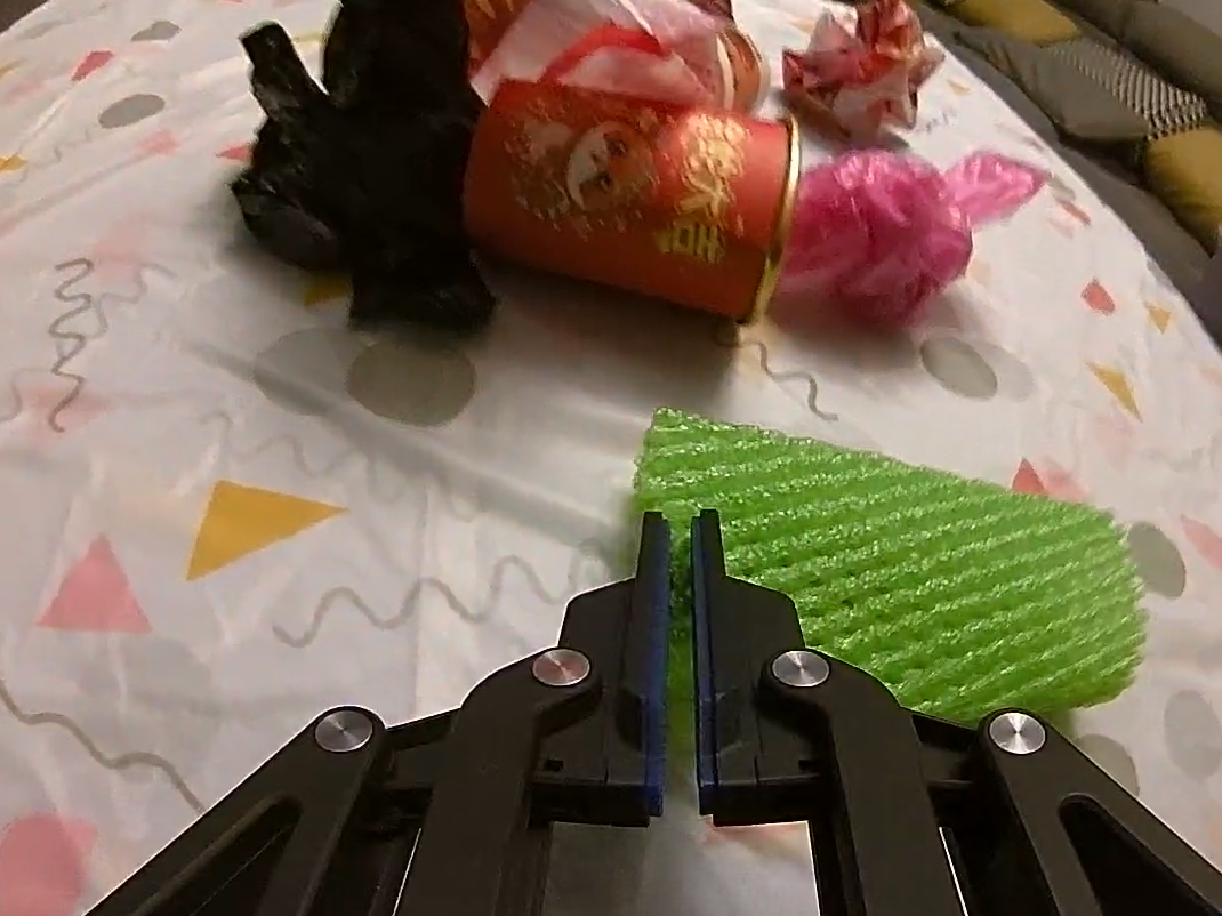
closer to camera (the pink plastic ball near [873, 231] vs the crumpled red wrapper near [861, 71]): the pink plastic ball
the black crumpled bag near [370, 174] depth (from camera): 16.5 cm
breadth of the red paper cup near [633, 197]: 5.0 cm
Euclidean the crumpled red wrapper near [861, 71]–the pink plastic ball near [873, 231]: 15.1 cm
